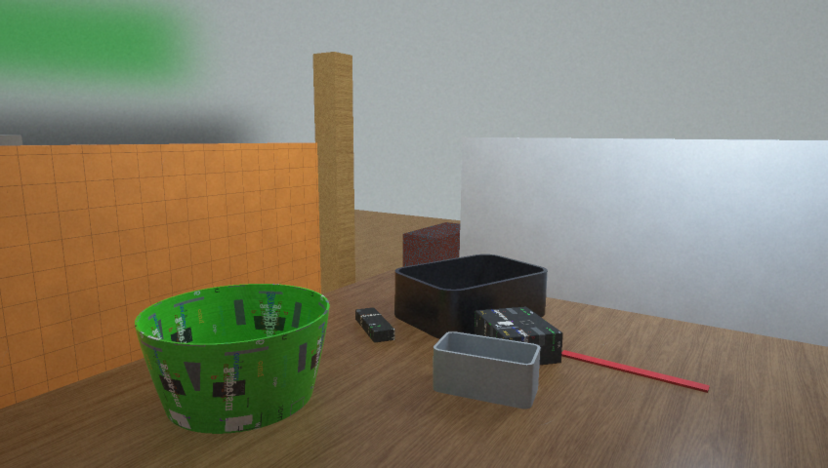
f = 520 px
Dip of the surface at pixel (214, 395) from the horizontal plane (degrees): 77 deg
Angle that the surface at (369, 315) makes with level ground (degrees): 1 deg
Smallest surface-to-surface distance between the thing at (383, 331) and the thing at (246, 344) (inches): 4.8 inches
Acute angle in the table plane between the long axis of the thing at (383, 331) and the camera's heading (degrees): 21 deg
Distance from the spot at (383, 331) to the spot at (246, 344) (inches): 11.5 inches
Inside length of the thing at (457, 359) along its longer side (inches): 4.4 inches
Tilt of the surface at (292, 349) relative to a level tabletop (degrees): 80 deg
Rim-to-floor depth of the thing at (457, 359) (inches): 1.9 inches
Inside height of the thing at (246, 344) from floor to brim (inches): 3.9 inches
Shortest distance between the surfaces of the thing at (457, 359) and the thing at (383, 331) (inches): 4.8 inches
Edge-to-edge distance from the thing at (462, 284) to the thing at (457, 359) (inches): 3.9 inches
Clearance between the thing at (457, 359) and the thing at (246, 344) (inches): 5.0 inches
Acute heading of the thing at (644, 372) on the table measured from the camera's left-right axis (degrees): 35 deg
